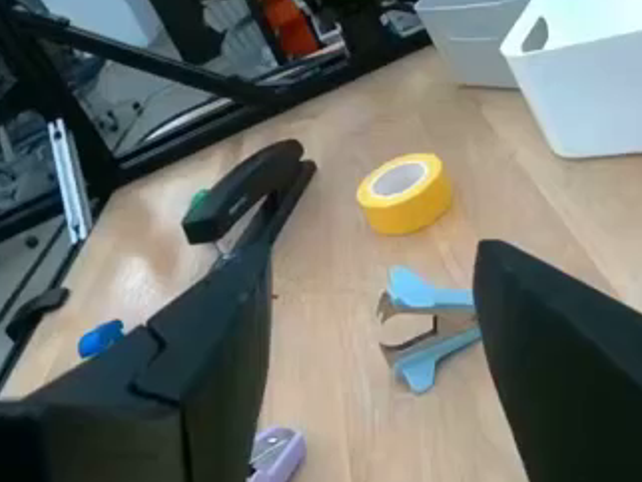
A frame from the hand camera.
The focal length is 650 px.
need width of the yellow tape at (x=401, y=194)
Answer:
5.8 cm
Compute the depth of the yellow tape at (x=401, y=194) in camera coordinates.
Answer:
42.0 cm
